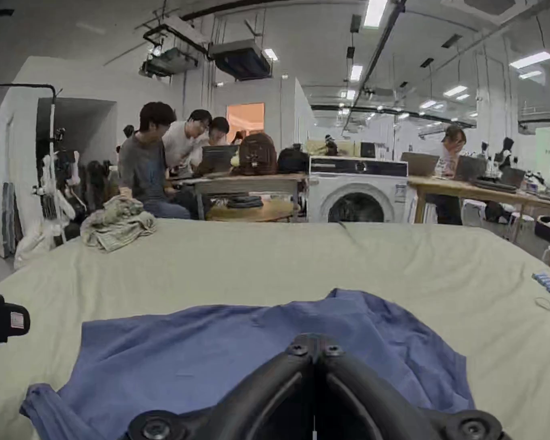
Estimate the camera's range to the surface at <216, 309>. Use feet. -> 1.3 ft.
Distance of the surface at <215, 222> from the lens, in feet? -> 3.3 ft.
Range to the surface at <400, 104>, in feet? -> 22.1 ft.
